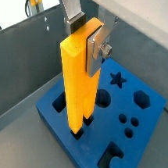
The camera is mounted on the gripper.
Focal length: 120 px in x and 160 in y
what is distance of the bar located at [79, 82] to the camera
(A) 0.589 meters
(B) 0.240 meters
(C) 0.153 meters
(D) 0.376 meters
C
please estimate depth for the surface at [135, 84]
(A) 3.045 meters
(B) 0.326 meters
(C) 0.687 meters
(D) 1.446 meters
B
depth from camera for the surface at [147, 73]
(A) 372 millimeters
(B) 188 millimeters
A
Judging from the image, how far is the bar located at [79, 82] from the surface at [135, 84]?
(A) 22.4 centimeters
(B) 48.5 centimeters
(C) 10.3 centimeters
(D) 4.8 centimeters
A
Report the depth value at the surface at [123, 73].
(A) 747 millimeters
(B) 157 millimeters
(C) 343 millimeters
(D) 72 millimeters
C
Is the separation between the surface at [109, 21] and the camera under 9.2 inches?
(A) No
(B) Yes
B
